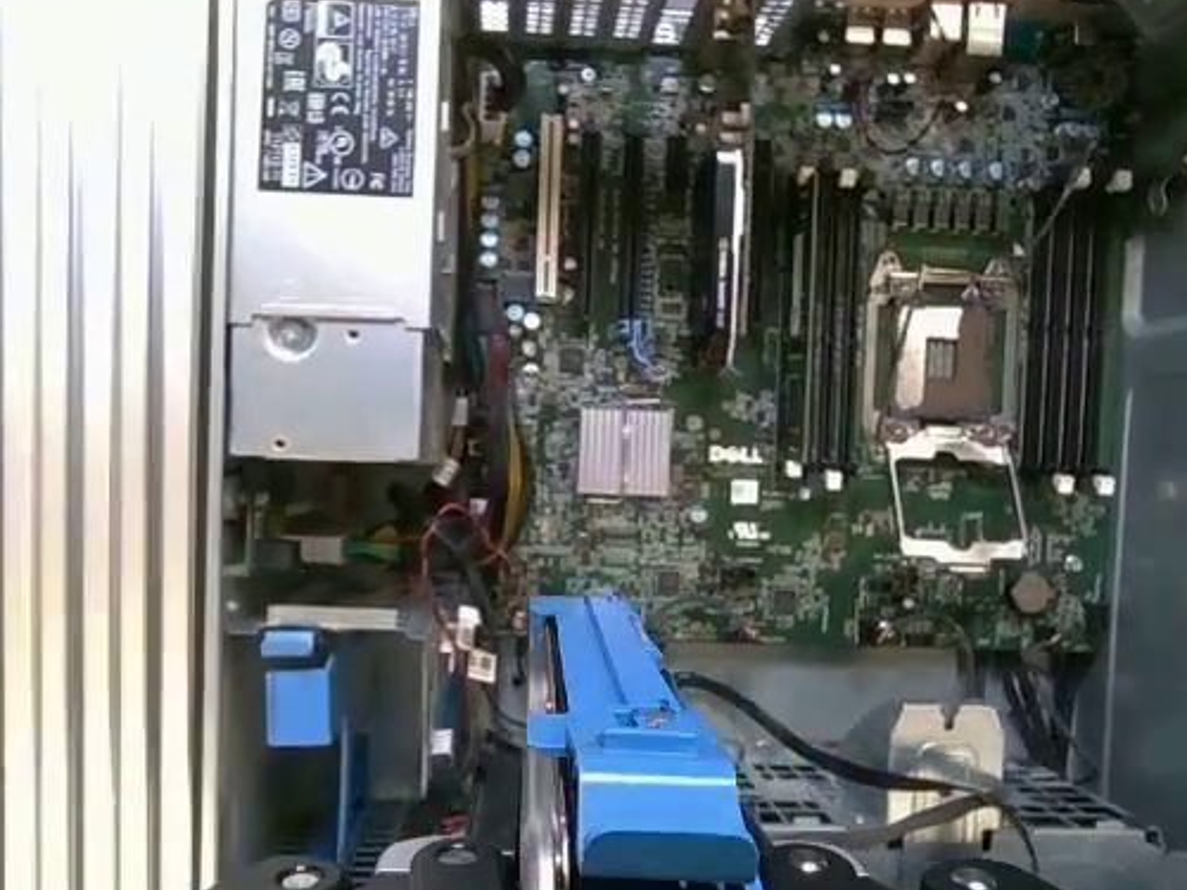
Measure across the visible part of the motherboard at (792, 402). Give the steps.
True size ≈ 28.9 cm
Edges: (784, 638), (804, 52)
Size in pixels = √((804 − 784)² + (638 − 52)²) = 586 px
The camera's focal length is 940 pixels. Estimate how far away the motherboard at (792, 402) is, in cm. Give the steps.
Depth = focal length × true size ÷ size in pixels = 940 × 28.9 ÷ 586 = 46.4 cm
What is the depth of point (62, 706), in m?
0.31
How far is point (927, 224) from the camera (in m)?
0.46
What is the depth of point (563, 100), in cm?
45.5
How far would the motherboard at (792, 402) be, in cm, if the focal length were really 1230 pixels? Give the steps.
Depth = focal length × true size ÷ size in pixels = 1230 × 28.9 ÷ 586 = 60.7 cm
